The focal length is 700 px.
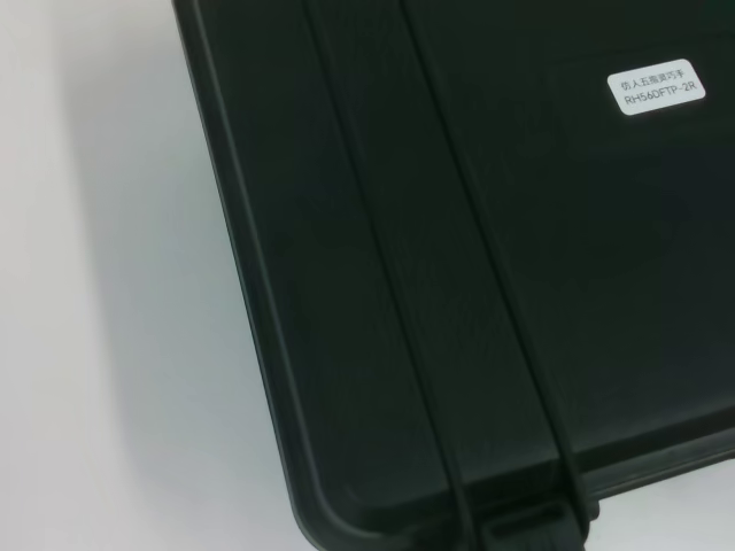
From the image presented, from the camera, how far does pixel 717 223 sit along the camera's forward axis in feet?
0.65

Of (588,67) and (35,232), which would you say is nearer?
(588,67)

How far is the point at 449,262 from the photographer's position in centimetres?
18.5

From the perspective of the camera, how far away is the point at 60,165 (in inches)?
12.04

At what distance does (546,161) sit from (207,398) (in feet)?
0.54

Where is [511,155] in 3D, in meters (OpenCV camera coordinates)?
(0.041, -0.037, 0.200)

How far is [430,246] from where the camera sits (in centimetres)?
18.7

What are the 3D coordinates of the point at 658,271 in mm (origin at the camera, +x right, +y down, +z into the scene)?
(79, -3, 191)

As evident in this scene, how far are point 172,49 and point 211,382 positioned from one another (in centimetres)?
15.9

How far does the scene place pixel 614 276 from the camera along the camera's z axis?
0.620 feet

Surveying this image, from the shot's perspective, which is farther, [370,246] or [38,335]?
[38,335]

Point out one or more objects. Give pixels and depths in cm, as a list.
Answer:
- lid [517, 230]: 19.1 cm

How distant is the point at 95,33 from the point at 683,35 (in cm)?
25.4

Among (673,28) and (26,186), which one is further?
(26,186)

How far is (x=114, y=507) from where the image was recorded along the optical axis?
269 mm

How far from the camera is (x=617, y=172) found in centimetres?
20.1

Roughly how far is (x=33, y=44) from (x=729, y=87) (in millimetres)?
289

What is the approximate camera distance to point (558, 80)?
21.0cm
